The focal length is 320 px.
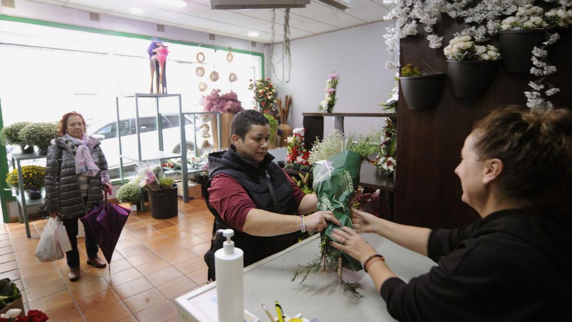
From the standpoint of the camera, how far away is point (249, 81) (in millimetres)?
6949

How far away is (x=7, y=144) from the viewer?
3809mm

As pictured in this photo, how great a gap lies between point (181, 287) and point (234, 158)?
5.81ft

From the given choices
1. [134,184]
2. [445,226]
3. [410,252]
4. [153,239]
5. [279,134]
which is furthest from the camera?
[279,134]

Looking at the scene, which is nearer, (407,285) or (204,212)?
(407,285)

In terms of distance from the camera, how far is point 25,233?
13.0 feet

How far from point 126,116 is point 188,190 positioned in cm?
159

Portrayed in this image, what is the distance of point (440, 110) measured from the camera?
1.97 m

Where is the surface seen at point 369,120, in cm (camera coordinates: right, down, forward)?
(143, -70, 559)

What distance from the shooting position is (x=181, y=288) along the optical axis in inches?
109

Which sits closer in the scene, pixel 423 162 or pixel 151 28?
pixel 423 162

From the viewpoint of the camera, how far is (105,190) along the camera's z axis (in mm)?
3125

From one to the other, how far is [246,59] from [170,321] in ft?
18.5

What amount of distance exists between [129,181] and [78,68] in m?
1.86

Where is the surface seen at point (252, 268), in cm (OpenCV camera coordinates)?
(-14, 45, 137)

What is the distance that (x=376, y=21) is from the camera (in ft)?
17.5

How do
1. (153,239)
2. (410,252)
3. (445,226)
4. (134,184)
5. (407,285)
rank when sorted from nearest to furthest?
1. (407,285)
2. (410,252)
3. (445,226)
4. (153,239)
5. (134,184)

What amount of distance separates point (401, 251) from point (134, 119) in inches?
201

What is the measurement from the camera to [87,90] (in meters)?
5.02

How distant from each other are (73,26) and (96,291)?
12.5ft

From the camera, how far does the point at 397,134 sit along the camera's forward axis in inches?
85.8

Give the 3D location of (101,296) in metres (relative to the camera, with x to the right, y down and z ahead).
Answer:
(-1.51, 1.11, 2.66)

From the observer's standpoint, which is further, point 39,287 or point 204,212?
point 204,212
